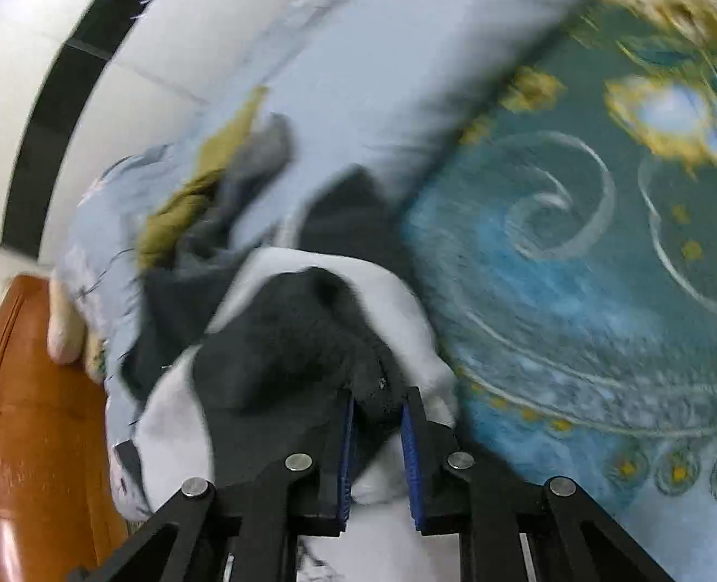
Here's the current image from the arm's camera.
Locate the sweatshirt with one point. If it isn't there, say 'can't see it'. column 293, row 351
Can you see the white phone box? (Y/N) N
